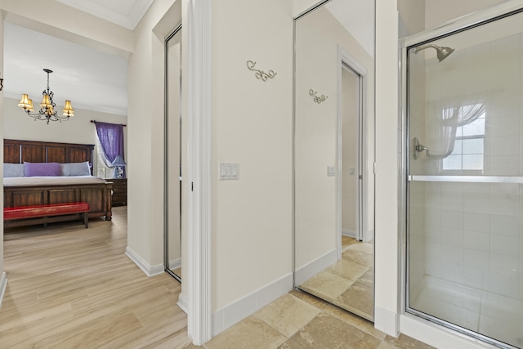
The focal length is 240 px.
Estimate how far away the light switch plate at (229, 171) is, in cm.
158.4
